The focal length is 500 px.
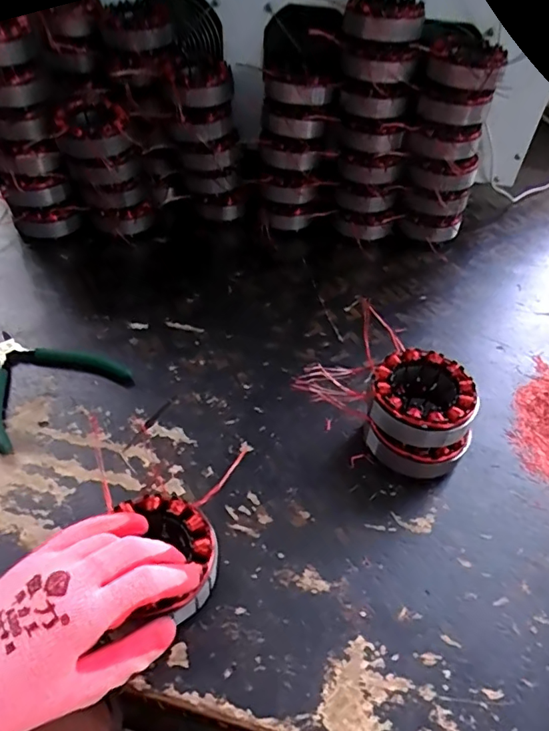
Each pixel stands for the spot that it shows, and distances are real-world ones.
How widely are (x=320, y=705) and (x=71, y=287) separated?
481 mm

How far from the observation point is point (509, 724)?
313mm

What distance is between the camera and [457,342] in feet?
1.84

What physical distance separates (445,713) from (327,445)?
8.33 inches

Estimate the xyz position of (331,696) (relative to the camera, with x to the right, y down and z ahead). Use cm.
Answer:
(3.6, 20.9, 31.8)

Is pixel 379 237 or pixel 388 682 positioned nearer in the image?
pixel 388 682

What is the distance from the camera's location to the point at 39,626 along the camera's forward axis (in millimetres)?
256

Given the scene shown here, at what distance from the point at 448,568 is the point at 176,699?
0.21 meters

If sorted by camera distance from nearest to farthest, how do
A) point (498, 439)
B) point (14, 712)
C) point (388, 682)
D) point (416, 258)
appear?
point (14, 712), point (388, 682), point (498, 439), point (416, 258)

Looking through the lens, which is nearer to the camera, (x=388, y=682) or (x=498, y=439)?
(x=388, y=682)

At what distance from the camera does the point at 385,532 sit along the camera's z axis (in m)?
0.40

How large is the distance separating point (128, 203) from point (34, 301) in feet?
0.59

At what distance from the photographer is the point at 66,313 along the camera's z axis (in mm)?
565

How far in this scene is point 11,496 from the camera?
40.1 centimetres

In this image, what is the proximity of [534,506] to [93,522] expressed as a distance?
13.72 inches

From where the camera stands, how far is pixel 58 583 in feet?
0.88

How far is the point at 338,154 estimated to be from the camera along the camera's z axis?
0.64 metres

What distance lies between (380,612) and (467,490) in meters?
0.13

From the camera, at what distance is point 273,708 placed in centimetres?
31.1

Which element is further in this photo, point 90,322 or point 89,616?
point 90,322

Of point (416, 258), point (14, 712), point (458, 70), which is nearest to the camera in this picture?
point (14, 712)

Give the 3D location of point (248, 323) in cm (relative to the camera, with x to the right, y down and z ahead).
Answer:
(-2.9, -4.7, 56.7)

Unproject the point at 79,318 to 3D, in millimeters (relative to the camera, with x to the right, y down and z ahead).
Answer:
(-217, -52, 561)
